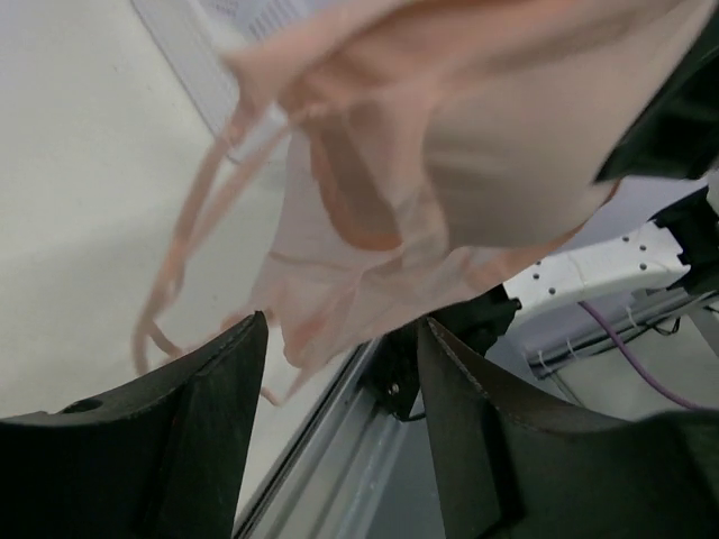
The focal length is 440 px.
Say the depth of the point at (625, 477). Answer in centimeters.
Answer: The camera is 3.9cm from the point at (625, 477).
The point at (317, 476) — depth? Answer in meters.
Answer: 0.374m, roughly.
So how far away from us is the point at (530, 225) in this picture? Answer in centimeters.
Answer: I'd say 13.6cm.
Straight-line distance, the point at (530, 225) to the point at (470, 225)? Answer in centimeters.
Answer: roughly 1.9cm
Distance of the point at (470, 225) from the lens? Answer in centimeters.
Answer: Somewhere near 13.8cm.
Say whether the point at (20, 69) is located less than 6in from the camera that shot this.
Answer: No
